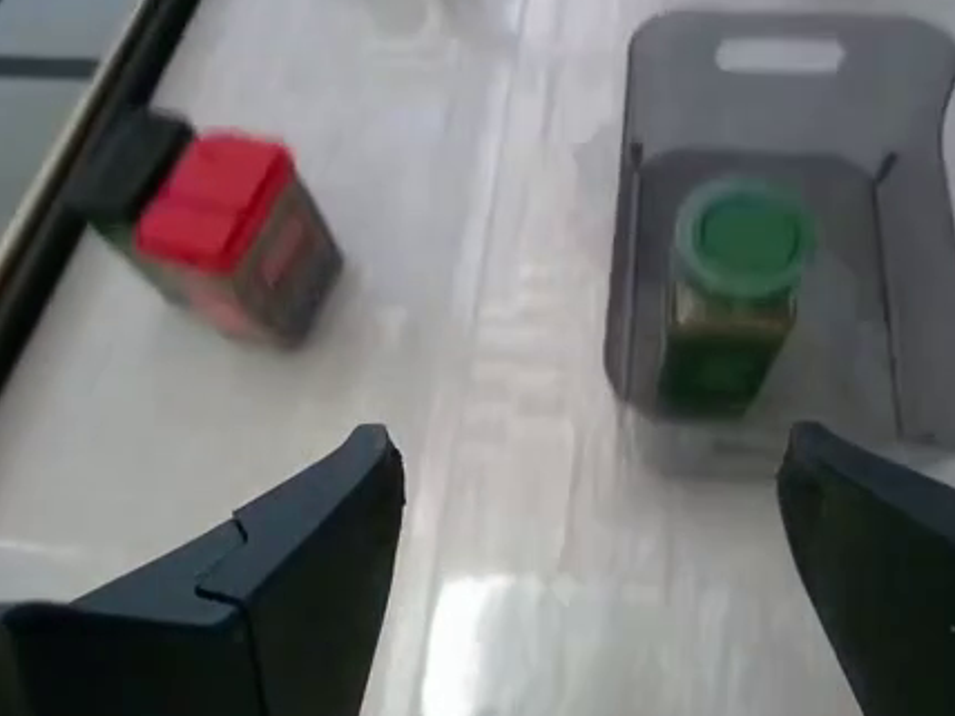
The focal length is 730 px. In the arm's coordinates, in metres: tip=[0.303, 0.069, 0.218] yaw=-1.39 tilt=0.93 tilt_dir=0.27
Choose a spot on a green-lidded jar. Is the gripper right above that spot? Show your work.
Green-lidded jar: at (741, 255)
Spot straight below the gripper: (610, 673)
Error right in the picture: about 0.049 m
Error up in the picture: about 0.102 m
Picture right, in the arm's axes = (cos(yaw), sin(yaw)) = (cos(-1.39), sin(-1.39)) = (0.180, -0.984)
Picture up, in the arm's axes = (-sin(yaw), cos(yaw)) = (0.984, 0.180)
Move = error right * picture right + error up * picture up = 0.049 * (0.180, -0.984) + 0.102 * (0.984, 0.180) = (0.109, -0.030) m
Goal = tip + move = (0.303, 0.069) + (0.109, -0.030) = (0.412, 0.039) m
Length of the move = sqrt(0.109^2 + (-0.030)^2) = 0.113 m
Lined up (within 0.02 m)? 0.113 >= 0.02, so no
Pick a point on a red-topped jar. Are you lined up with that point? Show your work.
Red-topped jar: at (235, 242)
Spot straight below the gripper: (610, 673)
Error right in the picture: about -0.138 m
Error up in the picture: about 0.145 m
Picture right, in the arm's axes = (cos(yaw), sin(yaw)) = (cos(-1.39), sin(-1.39)) = (0.180, -0.984)
Picture up, in the arm's axes = (-sin(yaw), cos(yaw)) = (0.984, 0.180)
Move = error right * picture right + error up * picture up = -0.138 * (0.180, -0.984) + 0.145 * (0.984, 0.180) = (0.118, 0.162) m
Goal = tip + move = (0.303, 0.069) + (0.118, 0.162) = (0.421, 0.231) m
Length of the move = sqrt(0.118^2 + 0.162^2) = 0.200 m
Lined up (within 0.02 m)? 0.200 >= 0.02, so no
